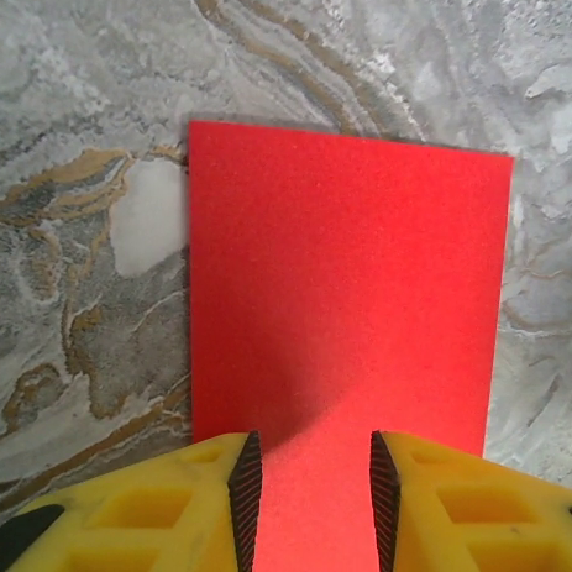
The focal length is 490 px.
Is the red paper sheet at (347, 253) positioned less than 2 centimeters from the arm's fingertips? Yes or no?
No.
